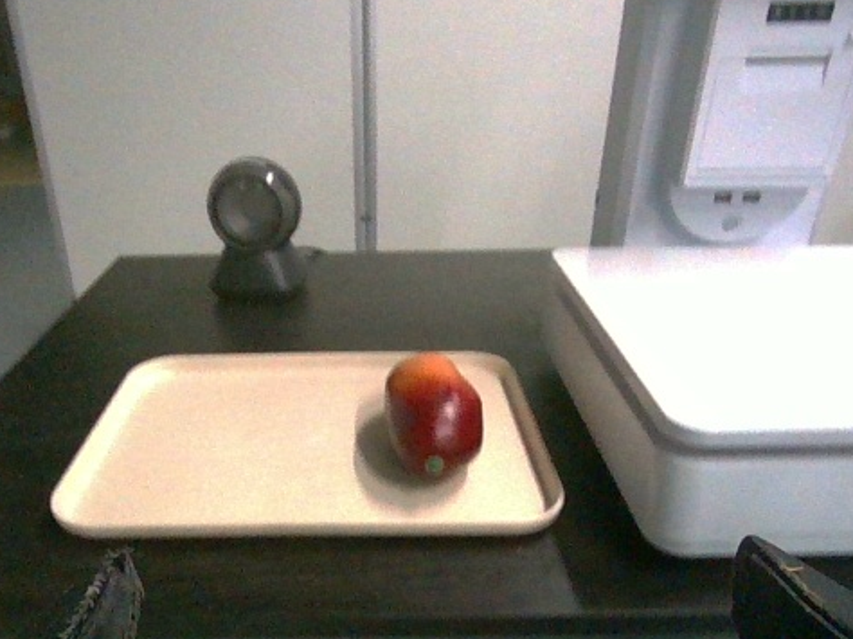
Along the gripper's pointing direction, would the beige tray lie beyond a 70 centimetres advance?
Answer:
Nope
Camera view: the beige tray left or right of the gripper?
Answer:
left
